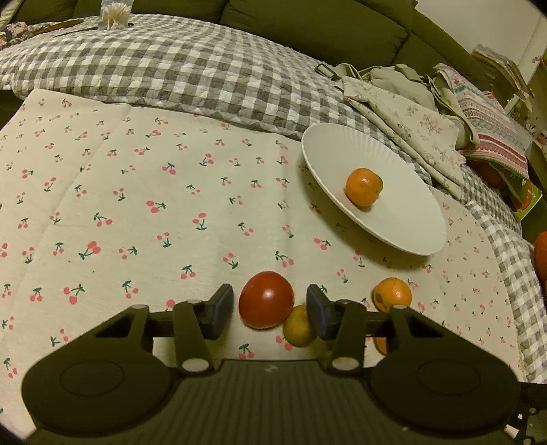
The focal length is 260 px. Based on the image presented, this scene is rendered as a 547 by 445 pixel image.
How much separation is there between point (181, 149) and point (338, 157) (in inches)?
7.57

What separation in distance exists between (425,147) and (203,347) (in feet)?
1.714

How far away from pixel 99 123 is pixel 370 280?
13.48 inches

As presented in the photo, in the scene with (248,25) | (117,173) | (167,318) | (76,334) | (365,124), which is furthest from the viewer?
(248,25)

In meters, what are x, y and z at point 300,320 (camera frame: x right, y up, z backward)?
(0.020, -0.058, -0.156)

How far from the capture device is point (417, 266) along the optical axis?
0.264m

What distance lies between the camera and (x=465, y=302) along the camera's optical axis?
25.5 centimetres

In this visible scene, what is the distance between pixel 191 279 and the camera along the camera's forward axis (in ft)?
0.554

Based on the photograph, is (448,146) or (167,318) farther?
(448,146)

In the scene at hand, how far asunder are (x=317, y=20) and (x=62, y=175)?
777mm

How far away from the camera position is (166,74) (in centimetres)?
26.2

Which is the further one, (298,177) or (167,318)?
(298,177)

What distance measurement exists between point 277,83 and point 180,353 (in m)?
0.349

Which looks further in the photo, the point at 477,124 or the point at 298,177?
the point at 477,124

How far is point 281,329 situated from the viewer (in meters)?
0.168

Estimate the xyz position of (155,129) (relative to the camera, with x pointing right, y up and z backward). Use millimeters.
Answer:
(-130, 114, -252)

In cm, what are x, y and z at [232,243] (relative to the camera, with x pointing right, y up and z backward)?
(-2.9, -1.0, -19.8)

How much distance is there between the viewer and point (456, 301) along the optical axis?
251 mm

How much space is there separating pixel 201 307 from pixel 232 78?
0.975 feet

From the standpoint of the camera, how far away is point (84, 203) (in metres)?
0.170

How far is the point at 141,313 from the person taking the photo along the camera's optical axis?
8.6cm

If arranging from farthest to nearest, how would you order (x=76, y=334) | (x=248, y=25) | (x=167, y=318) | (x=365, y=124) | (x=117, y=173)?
(x=248, y=25) → (x=365, y=124) → (x=117, y=173) → (x=76, y=334) → (x=167, y=318)

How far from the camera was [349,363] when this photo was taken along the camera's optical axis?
2.43 inches
